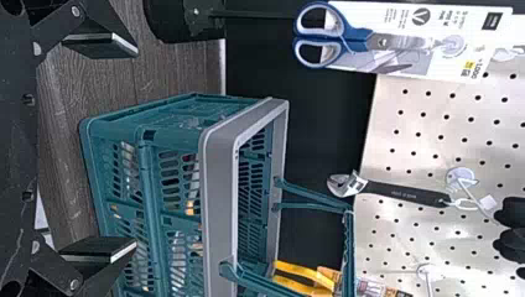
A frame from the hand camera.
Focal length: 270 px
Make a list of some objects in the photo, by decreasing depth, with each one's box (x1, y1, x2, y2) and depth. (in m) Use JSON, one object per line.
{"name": "metal pegboard hook", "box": [416, 264, 446, 297], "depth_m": 0.438}
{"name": "metal pegboard hook", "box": [446, 167, 500, 225], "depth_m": 0.382}
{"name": "black-handled tool", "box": [327, 171, 451, 208], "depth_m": 0.362}
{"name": "blue-handled scissors", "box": [293, 1, 435, 68], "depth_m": 0.312}
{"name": "teal plastic shopping basket", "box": [80, 94, 354, 297], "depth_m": 0.254}

